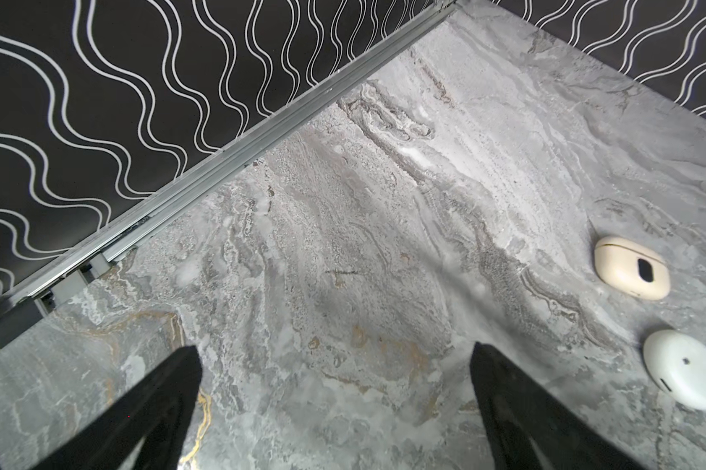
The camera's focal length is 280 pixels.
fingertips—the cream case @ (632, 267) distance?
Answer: 0.287 m
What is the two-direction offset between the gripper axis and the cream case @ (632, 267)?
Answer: 0.251 m to the right, 0.064 m down
